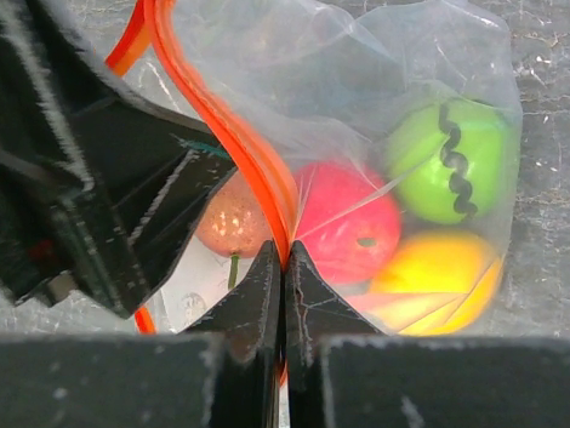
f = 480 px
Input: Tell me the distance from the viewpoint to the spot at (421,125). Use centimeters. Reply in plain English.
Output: Seen from the camera, the spot at (421,125) lies at a depth of 32.6 cm.
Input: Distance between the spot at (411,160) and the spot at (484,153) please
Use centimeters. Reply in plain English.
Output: In the real scene, the spot at (411,160) and the spot at (484,153) are separated by 4.8 cm, point to point.
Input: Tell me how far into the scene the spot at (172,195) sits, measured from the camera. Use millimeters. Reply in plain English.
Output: From where the picture was taken, the spot at (172,195) is about 161 mm away.
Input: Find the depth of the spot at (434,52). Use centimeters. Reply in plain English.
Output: From the viewpoint of this photo, the spot at (434,52) is 33.9 cm away.
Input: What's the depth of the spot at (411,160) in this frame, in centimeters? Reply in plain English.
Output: The distance between the lens and the spot at (411,160) is 31.8 cm.
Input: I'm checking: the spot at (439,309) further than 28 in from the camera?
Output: No
